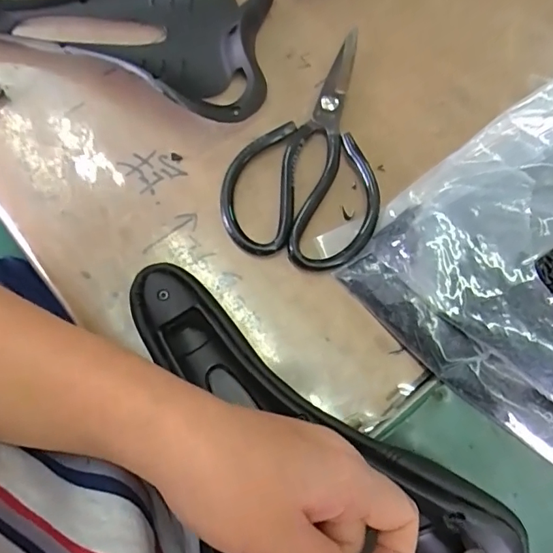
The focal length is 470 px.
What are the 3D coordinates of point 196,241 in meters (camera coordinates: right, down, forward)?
(-0.054, -0.023, 0.322)

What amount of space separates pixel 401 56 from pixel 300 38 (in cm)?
7.7

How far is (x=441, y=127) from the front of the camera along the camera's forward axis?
1.109 feet

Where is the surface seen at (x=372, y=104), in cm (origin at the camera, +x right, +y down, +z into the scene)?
(7.0, -12.5, 34.5)

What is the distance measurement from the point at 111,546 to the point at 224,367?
104 mm

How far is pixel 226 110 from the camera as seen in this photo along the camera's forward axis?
0.327m

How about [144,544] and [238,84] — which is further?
[238,84]

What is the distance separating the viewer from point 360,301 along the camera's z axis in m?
0.310

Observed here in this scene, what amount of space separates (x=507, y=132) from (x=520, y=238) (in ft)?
0.210

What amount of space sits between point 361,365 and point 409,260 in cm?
7.4

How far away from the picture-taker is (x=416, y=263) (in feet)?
0.956

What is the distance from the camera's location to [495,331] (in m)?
0.268

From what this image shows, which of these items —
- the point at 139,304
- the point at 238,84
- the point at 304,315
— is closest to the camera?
the point at 139,304

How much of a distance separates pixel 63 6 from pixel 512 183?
0.339m

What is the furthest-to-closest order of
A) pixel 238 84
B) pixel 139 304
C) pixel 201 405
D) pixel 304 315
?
1. pixel 238 84
2. pixel 304 315
3. pixel 139 304
4. pixel 201 405

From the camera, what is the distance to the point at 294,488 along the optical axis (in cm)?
18.9

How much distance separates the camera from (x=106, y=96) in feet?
1.150

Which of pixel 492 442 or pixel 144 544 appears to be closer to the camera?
pixel 144 544

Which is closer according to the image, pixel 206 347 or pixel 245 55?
pixel 206 347

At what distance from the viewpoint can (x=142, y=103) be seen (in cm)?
34.4

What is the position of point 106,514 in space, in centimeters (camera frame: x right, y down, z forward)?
(-7.9, 11.0, 21.8)

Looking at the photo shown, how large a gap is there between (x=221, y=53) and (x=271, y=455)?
0.926 feet

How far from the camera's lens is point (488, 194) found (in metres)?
0.291
